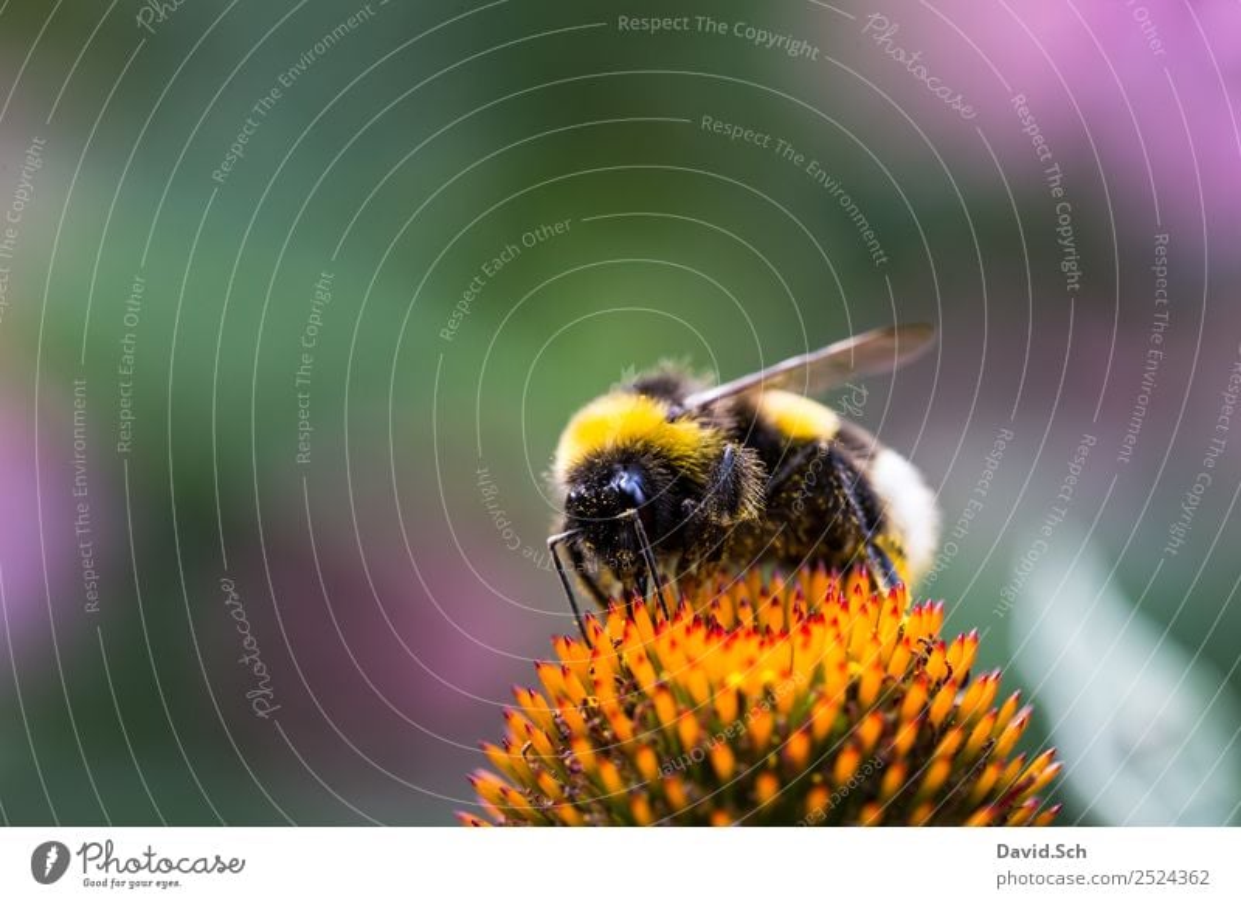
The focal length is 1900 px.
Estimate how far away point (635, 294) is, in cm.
13.4
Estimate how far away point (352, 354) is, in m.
0.129
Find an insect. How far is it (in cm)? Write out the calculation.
Position in the image: (737, 477)
Opposite edges: (560, 501), (908, 461)
Span in the image = √((908 − 560)² + (501 − 461)²) = 350 px
Actual span ≈ 1.7 cm
Depth = focal length × actual span / span in the image = 1900 × 1.7 / 350 = 9.2 cm
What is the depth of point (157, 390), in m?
0.120
